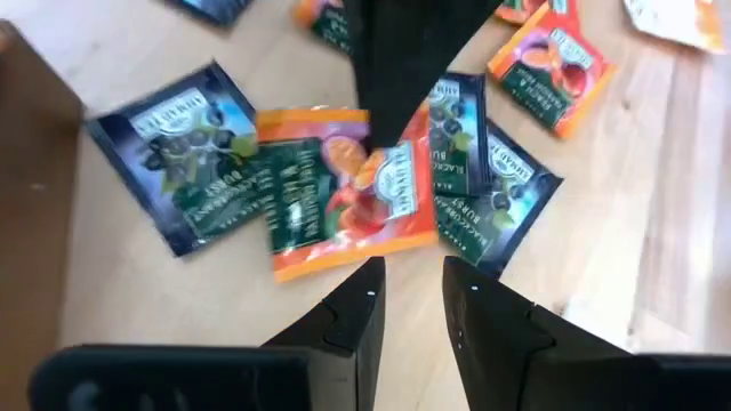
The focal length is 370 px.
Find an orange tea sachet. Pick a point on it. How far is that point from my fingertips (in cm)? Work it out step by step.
Where the fingertips would meet: pixel (403, 275), depth ≈ 11.0 cm
Orange tea sachet: pixel (552, 70), depth ≈ 22.9 cm
Ahead = object depth − fingertip depth = 22.9 − 11.0 = 11.9 cm
Right of the fingertips ≈ 10.4 cm
Down from the fingertips ≈ -10.7 cm
Total distance = √(ahead² + right² + down²) = √(11.9² + 10.4² + (-10.7)²) = 19.1 cm
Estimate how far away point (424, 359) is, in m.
0.166
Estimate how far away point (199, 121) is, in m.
0.170
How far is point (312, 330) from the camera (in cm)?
6.2
